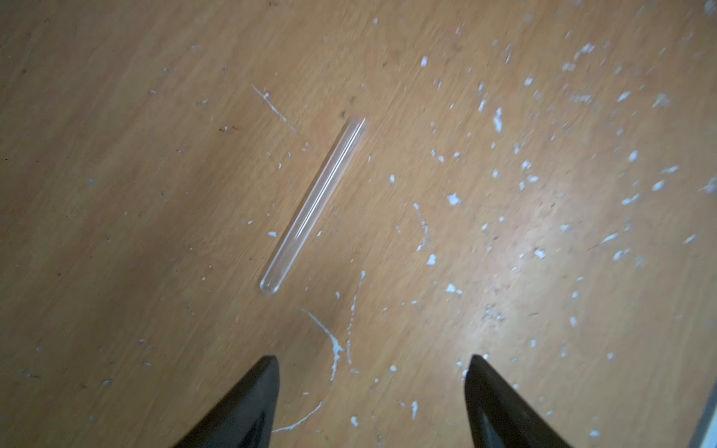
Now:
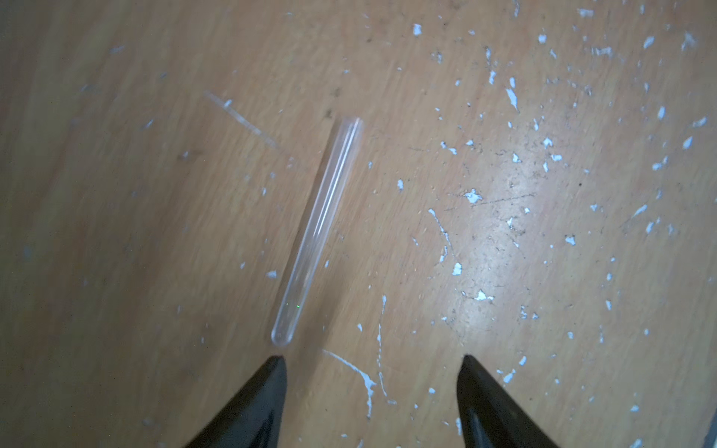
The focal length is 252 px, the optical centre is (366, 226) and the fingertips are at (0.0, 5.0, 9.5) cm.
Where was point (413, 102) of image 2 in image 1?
[412, 115]
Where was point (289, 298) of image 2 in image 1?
[282, 257]
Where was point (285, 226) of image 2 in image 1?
[290, 197]
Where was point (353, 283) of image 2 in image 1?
[338, 254]
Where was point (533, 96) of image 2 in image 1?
[516, 126]
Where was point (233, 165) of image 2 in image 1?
[260, 141]
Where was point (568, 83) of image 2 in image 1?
[548, 119]
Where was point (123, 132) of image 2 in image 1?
[183, 105]
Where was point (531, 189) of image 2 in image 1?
[507, 201]
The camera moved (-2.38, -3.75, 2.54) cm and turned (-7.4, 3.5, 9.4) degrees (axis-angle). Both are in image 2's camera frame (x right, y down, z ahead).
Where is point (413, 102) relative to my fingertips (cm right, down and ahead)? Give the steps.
Same point in image 1: (412, 115)
Lens distortion: small
With the camera's turn undone = (412, 115) rotated by (7.4, -3.5, -9.4) degrees = (376, 69)
Parallax in x = 376 - 413 = -37 px
Pixels from centre = 376 - 366 = 10 px
Depth = (focal length * move right - pixels from centre * move ahead) / parallax = (252 * (-2.38) - 10 * 2.54) / (-37) = (-599.76 - 25.4) / (-37) = -625.16 / (-37) = 16.9 cm
Right of the camera: about 3.1 cm
Down from the camera: about -7.8 cm
Offset = (right, down, depth) - fingertips = (3.1, -7.8, 16.9) - (0.0, 5.0, 9.5) = (3.1, -12.8, 7.4) cm
Would closing now pinch that exact spot? no
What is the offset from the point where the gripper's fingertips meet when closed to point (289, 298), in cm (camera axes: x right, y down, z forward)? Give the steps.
Same point in image 1: (282, 257)
Lens distortion: small
With the camera's turn undone = (282, 257) rotated by (7.4, -3.5, -9.4) degrees = (269, 239)
Parallax in y = 239 - 298 = -59 px
Pixels from centre = 239 - 226 = 13 px
Depth = (focal length * move down - pixels from centre * move ahead) / parallax = (252 * (-3.75) - 13 * 2.54) / (-59) = (-945 - 33.02) / (-59) = -978.02 / (-59) = 16.6 cm
Right of the camera: about -5.1 cm
Down from the camera: about 4.5 cm
Offset = (right, down, depth) - fingertips = (-5.1, 4.5, 16.6) - (0.0, 5.0, 9.5) = (-5.1, -0.5, 7.1) cm
Would closing now pinch that exact spot? no
